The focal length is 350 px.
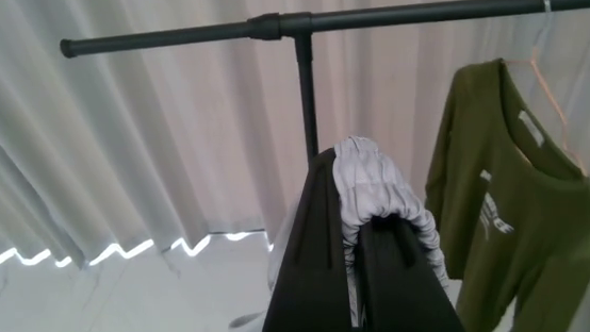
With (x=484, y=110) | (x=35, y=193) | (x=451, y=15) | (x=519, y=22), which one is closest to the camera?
(x=451, y=15)

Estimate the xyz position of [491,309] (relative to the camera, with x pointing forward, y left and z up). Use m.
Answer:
(0.696, -0.417, -0.304)

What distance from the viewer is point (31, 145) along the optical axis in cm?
137.9

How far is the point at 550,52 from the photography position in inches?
43.05

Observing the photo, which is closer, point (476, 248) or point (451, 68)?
point (476, 248)

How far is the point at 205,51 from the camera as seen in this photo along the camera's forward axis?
46.16 inches

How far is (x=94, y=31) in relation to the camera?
1.13 m

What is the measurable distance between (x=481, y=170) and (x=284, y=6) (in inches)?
30.52

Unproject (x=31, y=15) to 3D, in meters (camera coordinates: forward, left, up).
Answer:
(1.106, 0.828, 0.474)

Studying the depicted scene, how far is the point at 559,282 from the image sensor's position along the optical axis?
51.4 centimetres

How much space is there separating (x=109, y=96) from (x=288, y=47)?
0.68m

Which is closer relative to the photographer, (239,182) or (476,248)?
(476,248)

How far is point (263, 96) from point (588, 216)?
1059mm

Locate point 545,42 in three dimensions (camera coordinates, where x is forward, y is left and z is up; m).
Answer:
(1.070, -0.817, 0.405)

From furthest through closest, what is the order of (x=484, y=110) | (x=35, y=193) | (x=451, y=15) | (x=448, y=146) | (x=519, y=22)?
(x=35, y=193)
(x=519, y=22)
(x=448, y=146)
(x=484, y=110)
(x=451, y=15)

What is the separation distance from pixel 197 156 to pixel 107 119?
0.36 meters

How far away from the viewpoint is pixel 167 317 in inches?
55.79

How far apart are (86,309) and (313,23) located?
160.5cm

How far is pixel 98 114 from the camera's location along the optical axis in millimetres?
1304

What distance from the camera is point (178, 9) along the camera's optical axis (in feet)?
3.60

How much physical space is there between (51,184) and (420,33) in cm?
156.8

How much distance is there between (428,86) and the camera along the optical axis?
1.22 meters
